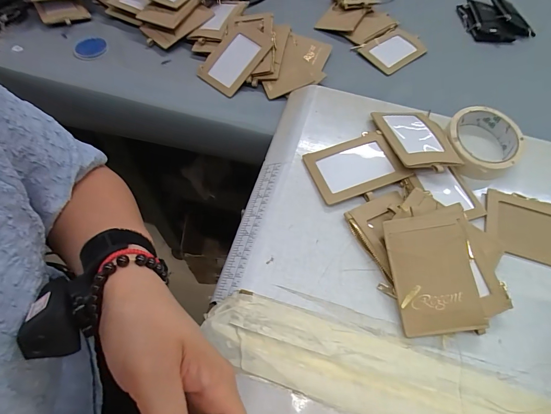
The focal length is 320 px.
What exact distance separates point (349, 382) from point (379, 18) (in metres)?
0.63

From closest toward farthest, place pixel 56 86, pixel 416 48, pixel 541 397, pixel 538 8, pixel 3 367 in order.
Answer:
pixel 3 367 → pixel 541 397 → pixel 56 86 → pixel 416 48 → pixel 538 8

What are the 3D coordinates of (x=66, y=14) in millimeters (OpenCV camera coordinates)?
(-345, -316, 528)

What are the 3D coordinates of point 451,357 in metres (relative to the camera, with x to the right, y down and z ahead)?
(0.162, 0.139, 0.295)

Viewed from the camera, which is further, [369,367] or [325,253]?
[325,253]

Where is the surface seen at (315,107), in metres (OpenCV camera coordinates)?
(0.056, -0.137, 0.440)

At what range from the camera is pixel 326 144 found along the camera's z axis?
402mm

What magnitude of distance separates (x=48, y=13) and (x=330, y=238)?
579mm

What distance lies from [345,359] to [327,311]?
0.142 feet

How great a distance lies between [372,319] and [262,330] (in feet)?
0.35

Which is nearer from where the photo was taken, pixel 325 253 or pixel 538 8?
pixel 325 253

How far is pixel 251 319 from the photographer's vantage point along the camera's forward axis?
0.993 feet

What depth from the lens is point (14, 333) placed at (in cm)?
21.2

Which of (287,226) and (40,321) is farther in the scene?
(287,226)

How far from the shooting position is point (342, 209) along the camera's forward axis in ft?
1.19

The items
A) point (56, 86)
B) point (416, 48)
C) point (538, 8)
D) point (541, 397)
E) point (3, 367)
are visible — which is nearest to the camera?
point (3, 367)

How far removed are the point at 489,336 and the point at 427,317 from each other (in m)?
0.07

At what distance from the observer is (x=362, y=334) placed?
0.30 m

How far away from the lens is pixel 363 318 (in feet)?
1.01

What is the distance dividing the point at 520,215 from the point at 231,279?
0.33 metres

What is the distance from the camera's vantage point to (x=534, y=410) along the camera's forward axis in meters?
0.28

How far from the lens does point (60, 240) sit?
0.30 m

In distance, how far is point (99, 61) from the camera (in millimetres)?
504
